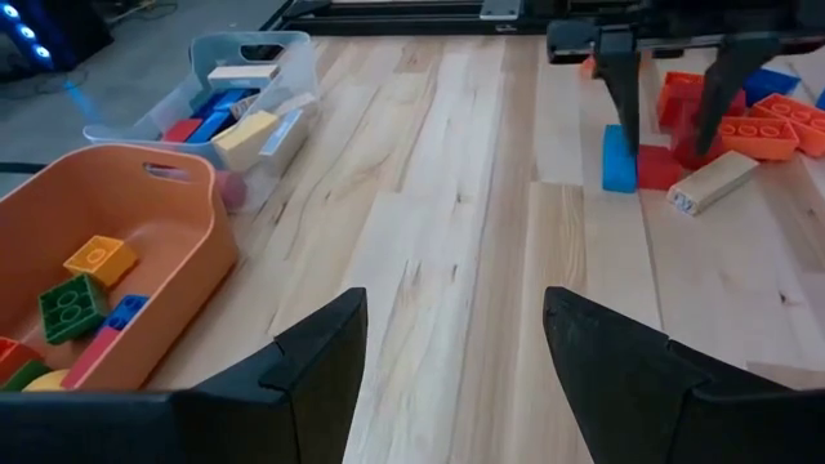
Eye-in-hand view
Suppose a straight sweep across the picture passes the green block near (72,303) and then the small red block near (658,165). Does it end on the right or left side? Answer: right
Poking the small red block near (658,165) so it drifts away from the green block near (72,303): left or right side, as the camera sees it? Answer: left
